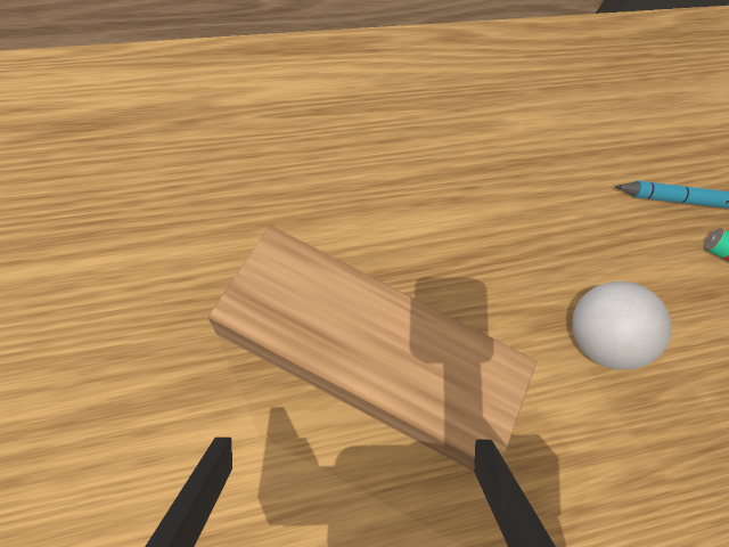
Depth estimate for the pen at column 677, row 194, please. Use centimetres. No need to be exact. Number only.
30
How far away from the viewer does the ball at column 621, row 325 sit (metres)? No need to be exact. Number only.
0.22
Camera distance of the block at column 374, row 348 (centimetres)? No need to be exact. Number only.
22
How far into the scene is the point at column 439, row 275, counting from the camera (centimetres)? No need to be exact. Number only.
27
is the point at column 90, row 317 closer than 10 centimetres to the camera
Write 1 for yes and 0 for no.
0
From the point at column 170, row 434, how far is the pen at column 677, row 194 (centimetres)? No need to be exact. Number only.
30
